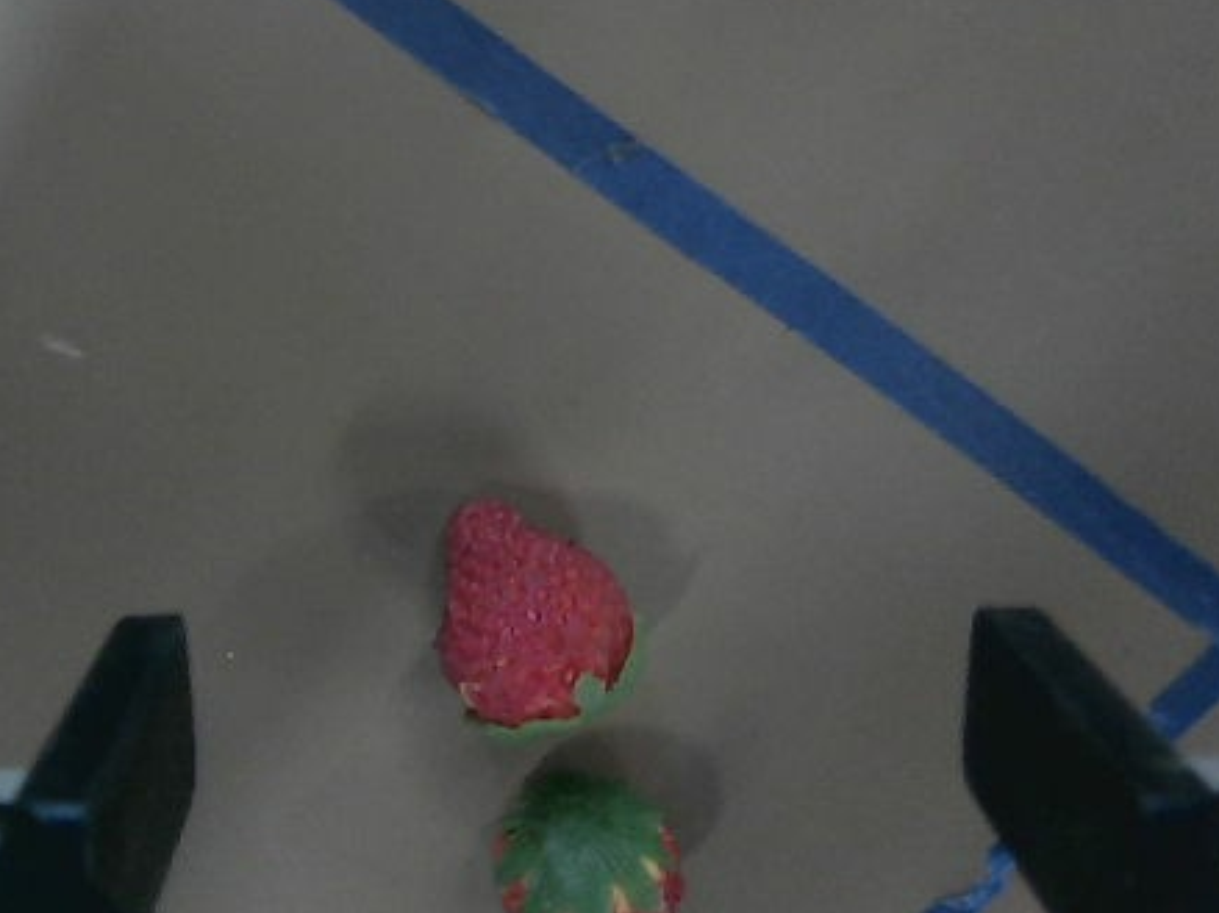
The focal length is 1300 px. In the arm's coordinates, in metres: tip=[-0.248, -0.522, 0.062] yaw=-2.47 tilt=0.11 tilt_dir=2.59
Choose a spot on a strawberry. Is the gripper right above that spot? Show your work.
Strawberry: pixel (590, 881)
Going straight down, the gripper lands at: (545, 475)
Error right in the image ≈ 0.005 m
Error up in the image ≈ -0.058 m
Image right, in the arm's axes = (cos(yaw), sin(yaw)) = (cos(-2.47), sin(-2.47)) = (-0.783, -0.622)
Image up, in the arm's axes = (-sin(yaw), cos(yaw)) = (0.622, -0.783)
Move = error right × image right + error up × image up = 0.005 × (-0.783, -0.622) + (-0.058) × (0.622, -0.783) = (-0.040, 0.042) m
New position = tip + move = (-0.248, -0.522) + (-0.040, 0.042) = (-0.288, -0.480) m
Length of the move = √((-0.040)² + 0.042²) = 0.058 m
Lined up (within 0.02 m)? 0.058 ≥ 0.02, so no
